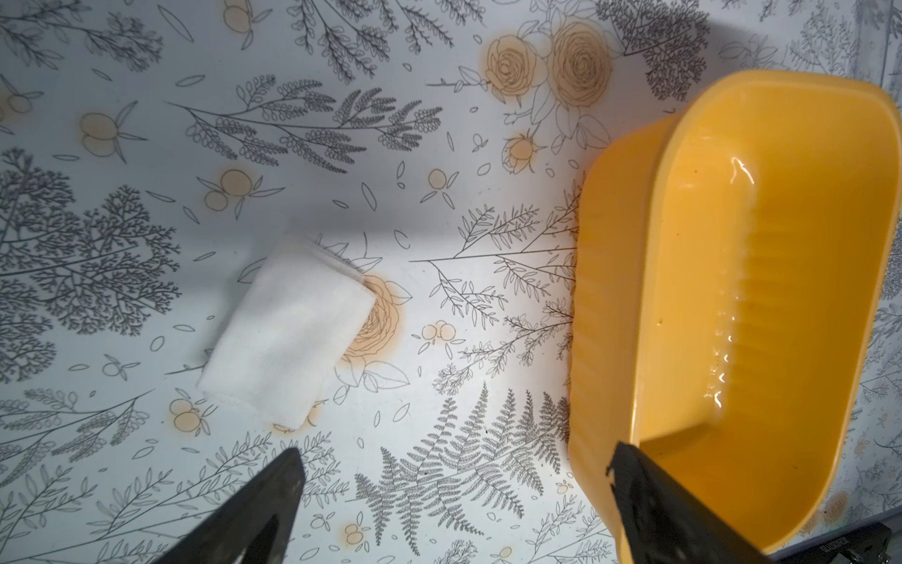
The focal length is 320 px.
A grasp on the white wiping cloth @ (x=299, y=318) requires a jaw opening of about 5 centimeters.
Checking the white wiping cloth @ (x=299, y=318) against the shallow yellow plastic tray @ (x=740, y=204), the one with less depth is the white wiping cloth.
